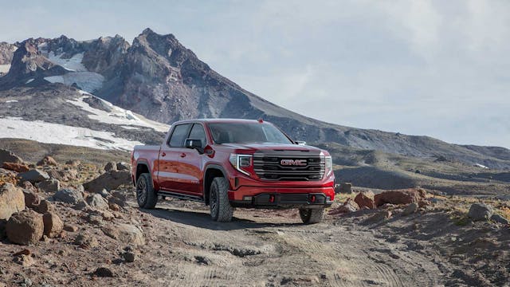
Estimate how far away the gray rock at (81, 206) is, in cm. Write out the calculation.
Endpoints: (72, 207), (90, 206)
True span ≈ 28.1 cm
Span in the image = √((90 - 72)² + (207 - 206)²) = 18 px
Focal length ≈ 620 px
Depth = focal length × true span / span in the image = 620 × 28.1 / 18 = 967.9 cm
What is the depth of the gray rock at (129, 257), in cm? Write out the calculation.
Endpoints: (122, 256), (137, 256)
True span ≈ 19.1 cm
Span in the image = 137 - 122 = 15 px
Depth = focal length × true span / span in the image = 620 × 19.1 / 15 = 789.5 cm
